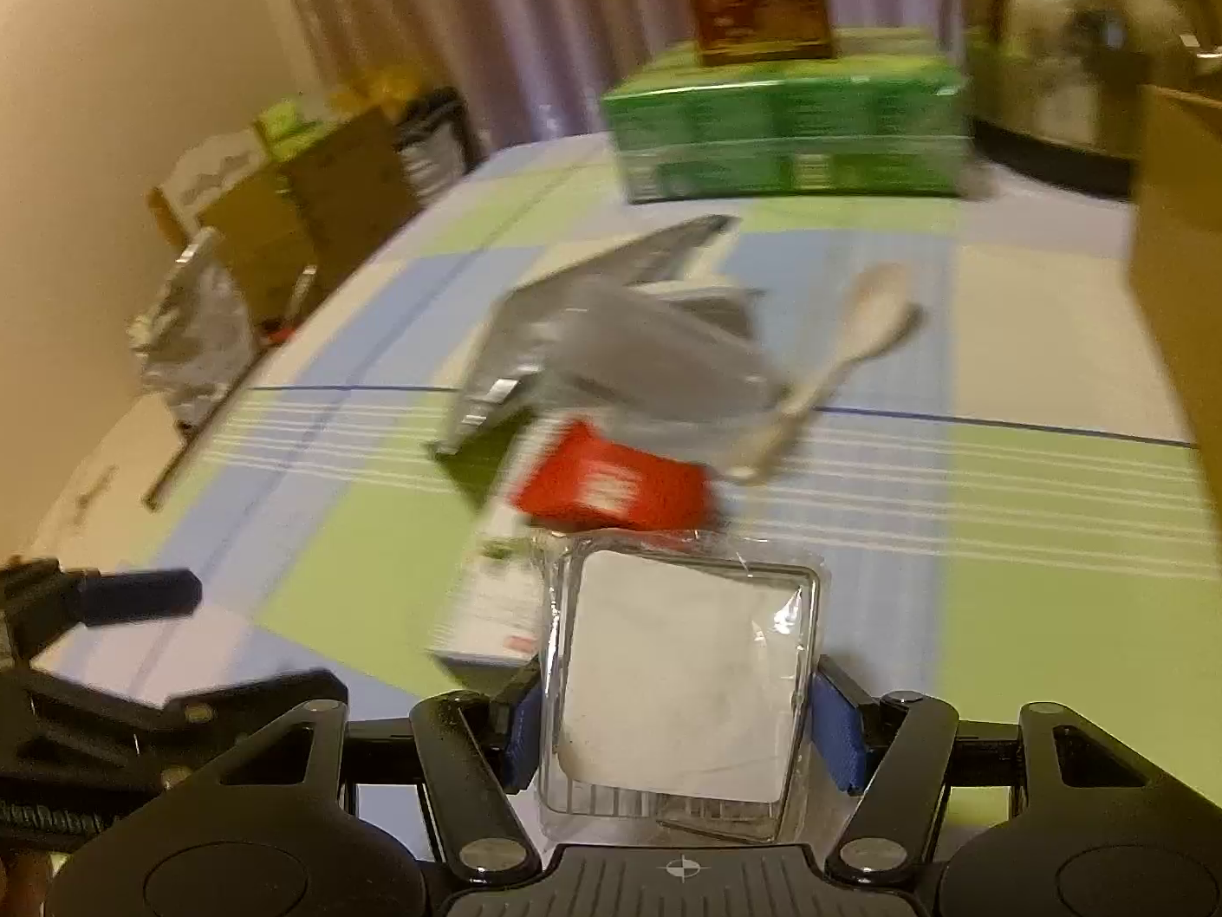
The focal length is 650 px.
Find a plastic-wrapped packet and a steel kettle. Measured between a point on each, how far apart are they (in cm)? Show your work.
Plastic-wrapped packet: pixel (681, 646), depth ≈ 11.9 cm
Steel kettle: pixel (1071, 23), depth ≈ 30.8 cm
Difference across the image ≈ 48.0 cm
Depth difference = 30.8 − 11.9 = 18.9 cm
Straight-line distance = √(difference across the image² + depth difference²) = √(48.0² + 18.9²) = 51.6 cm
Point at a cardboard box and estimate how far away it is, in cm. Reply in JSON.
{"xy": [864, 121], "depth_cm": 36.8}
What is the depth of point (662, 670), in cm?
11.5
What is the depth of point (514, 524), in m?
0.227
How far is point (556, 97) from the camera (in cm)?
128.3
